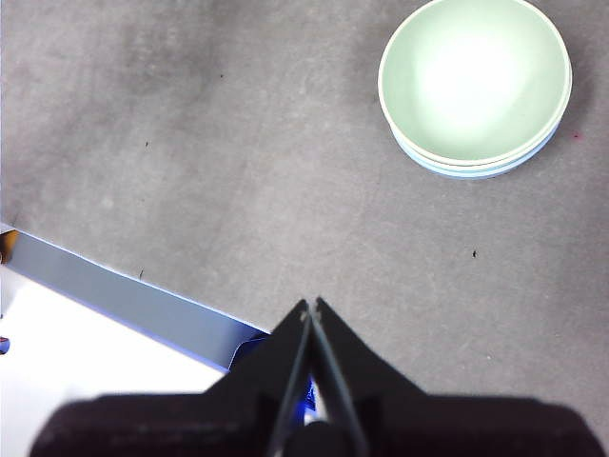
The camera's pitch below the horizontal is 67°.
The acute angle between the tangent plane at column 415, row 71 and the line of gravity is 29°.
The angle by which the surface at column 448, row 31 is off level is 67°.
